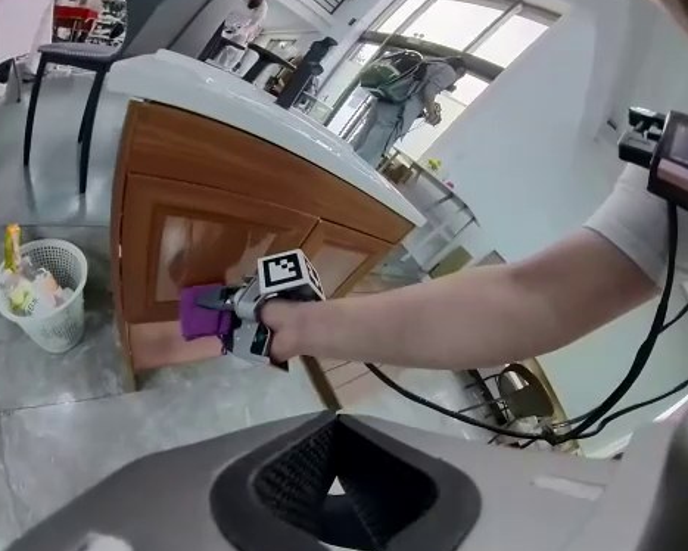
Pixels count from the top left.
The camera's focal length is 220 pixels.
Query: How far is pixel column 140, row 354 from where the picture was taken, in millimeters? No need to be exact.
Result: 475 millimetres
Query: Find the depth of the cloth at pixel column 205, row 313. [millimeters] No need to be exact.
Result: 313 millimetres
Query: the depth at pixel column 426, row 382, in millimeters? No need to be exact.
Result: 1612 millimetres
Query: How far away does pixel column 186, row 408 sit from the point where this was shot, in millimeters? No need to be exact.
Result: 561 millimetres
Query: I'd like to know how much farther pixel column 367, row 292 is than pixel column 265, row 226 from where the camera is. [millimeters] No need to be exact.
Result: 1148 millimetres
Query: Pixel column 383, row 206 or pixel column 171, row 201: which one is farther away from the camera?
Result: pixel column 383, row 206
